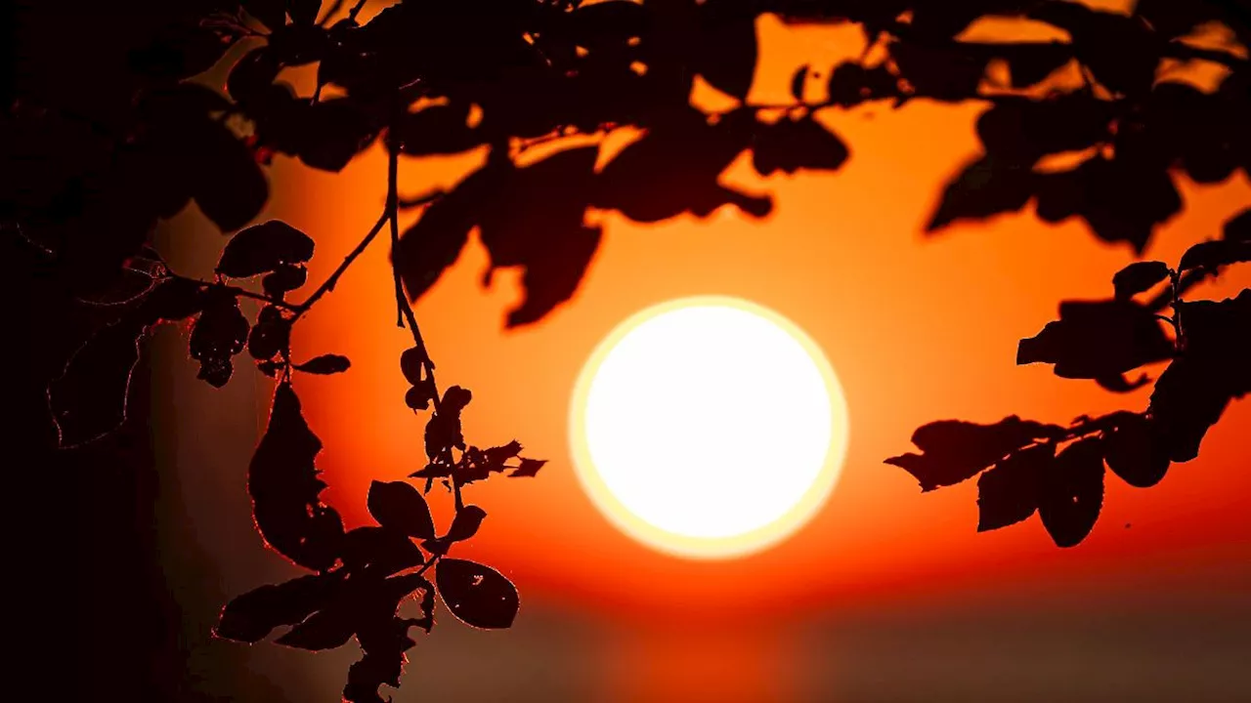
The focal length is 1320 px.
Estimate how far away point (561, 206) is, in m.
0.482
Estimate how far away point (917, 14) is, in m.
0.505
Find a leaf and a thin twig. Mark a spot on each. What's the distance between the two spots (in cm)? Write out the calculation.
Leaf: at (293, 488), depth: about 41.2 cm
Thin twig: at (237, 292), depth: about 43.9 cm
Offset in the image plane: about 6.7 cm
Depth offset = 43.9 - 41.2 = 2.7 cm
Straight-line distance = sqrt(offset in the image plane^2 + depth offset^2) = sqrt(6.7^2 + 2.7^2) = 7.2 cm
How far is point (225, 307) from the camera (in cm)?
43.6
